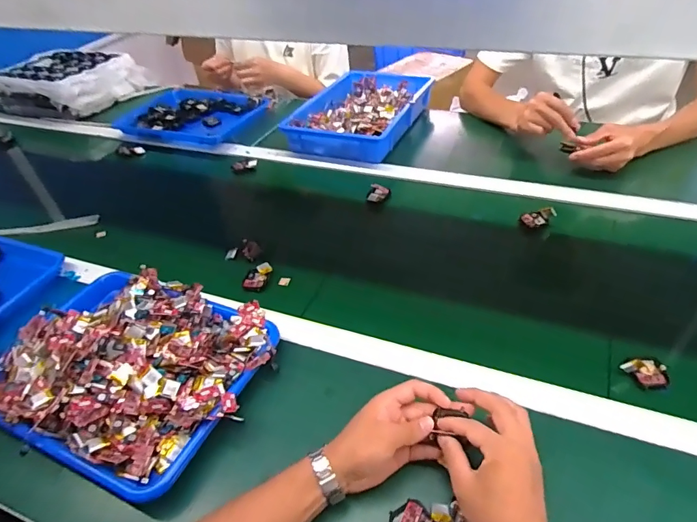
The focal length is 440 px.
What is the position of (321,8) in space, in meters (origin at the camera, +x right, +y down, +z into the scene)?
(-0.018, -0.181, 0.337)

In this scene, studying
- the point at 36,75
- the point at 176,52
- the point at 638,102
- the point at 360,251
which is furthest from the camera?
the point at 176,52

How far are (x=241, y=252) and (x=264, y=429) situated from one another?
0.318 m

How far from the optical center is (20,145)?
133.1cm

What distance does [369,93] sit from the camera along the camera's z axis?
112.8 cm

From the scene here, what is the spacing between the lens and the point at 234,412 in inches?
19.30

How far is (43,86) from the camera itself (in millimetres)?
1232

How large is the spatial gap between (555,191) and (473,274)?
0.674 ft

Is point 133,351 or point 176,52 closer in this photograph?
point 133,351

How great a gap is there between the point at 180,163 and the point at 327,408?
83.2cm

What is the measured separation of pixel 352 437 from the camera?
1.362ft

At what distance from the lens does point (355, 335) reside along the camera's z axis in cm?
60.5

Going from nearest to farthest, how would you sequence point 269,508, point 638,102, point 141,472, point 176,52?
point 269,508, point 141,472, point 638,102, point 176,52

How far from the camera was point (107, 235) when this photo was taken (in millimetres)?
855

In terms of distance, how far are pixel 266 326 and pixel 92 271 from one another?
36.8cm

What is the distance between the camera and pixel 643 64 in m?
0.895

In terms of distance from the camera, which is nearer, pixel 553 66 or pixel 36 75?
pixel 553 66

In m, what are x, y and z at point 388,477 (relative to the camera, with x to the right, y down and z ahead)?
(0.041, 0.219, 0.432)

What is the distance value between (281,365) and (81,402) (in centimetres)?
21.3

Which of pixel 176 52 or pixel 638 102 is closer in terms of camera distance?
pixel 638 102

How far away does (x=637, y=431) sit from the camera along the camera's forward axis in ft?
1.475

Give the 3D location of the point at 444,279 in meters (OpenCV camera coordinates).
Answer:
(0.185, 0.036, 0.835)

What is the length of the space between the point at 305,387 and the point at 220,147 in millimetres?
664
